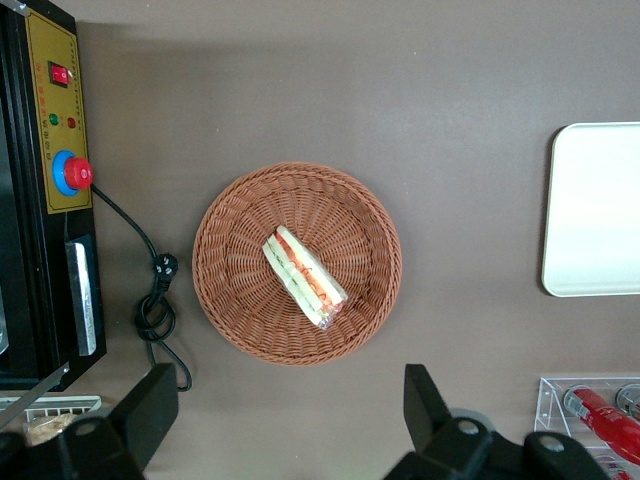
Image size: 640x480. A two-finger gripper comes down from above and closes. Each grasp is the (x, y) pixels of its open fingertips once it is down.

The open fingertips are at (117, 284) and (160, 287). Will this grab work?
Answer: No

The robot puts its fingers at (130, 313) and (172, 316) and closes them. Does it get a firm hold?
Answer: Yes

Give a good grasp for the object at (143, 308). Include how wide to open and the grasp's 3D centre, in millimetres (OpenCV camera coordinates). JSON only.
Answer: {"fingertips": [[135, 286], [176, 303]], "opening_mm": 67, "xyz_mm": [-257, 77, 596]}

